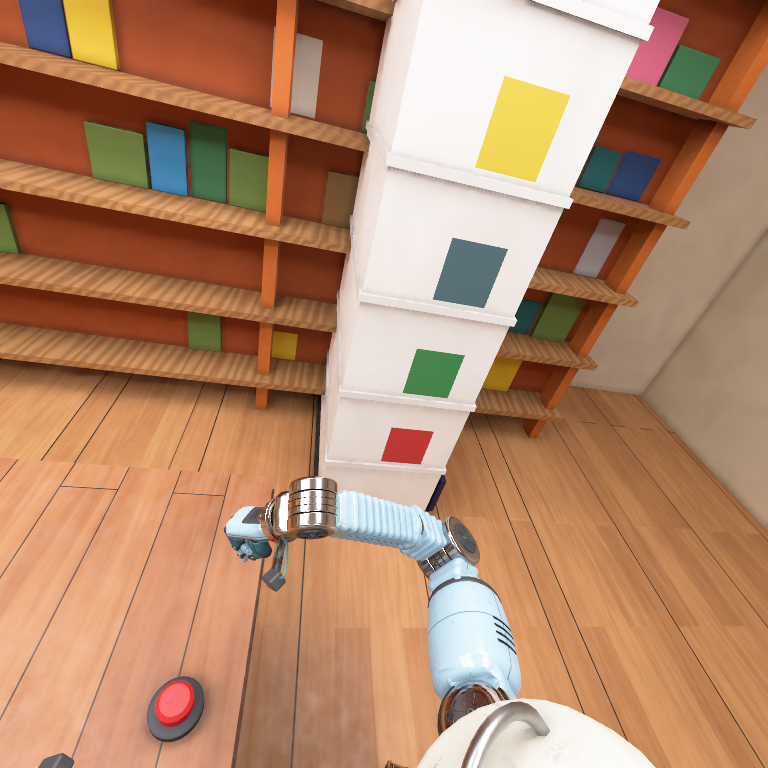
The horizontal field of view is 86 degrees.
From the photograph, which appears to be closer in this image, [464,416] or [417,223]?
[417,223]

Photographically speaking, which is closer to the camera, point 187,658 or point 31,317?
point 187,658

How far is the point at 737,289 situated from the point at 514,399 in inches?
72.45

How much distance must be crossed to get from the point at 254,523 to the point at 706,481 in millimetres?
3266

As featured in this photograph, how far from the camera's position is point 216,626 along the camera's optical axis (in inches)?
31.08

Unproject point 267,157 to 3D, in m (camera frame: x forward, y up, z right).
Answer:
(1.734, 0.957, -0.492)

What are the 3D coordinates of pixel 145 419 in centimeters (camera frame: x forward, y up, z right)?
(212.2, -18.4, -123.3)

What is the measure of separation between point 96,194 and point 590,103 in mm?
1721

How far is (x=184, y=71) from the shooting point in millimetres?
1550

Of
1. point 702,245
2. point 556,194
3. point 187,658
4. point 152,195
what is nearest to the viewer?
point 187,658

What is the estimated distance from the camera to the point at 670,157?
1903 millimetres

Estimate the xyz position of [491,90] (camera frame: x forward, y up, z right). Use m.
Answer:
(0.970, 0.693, 0.254)

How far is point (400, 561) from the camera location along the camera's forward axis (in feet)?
5.935

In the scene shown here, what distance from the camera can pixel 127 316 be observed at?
6.960 ft

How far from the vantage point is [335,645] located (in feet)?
4.883

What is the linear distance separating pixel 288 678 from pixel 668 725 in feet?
4.640

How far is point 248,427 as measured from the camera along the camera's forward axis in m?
2.238

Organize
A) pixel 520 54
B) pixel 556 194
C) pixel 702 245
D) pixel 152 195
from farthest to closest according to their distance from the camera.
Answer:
1. pixel 702 245
2. pixel 152 195
3. pixel 556 194
4. pixel 520 54

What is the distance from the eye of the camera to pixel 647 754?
1.436 meters

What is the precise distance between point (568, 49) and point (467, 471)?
1895mm

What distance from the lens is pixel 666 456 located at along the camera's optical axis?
2.915 metres

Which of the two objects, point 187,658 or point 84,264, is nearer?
point 187,658

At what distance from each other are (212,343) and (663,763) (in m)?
2.586
